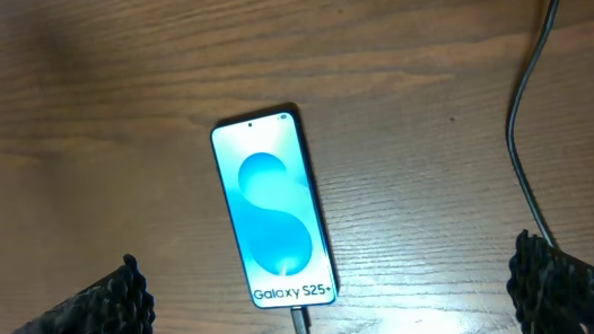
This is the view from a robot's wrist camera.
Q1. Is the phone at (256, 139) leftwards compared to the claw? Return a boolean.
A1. true

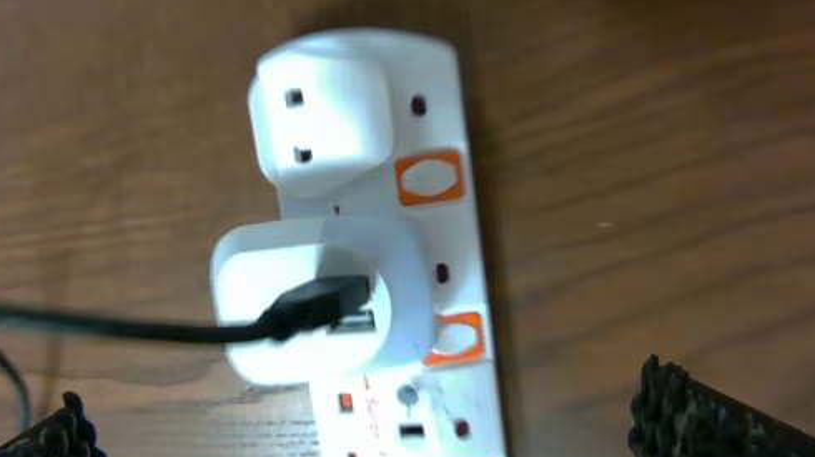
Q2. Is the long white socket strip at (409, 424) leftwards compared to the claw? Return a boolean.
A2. false

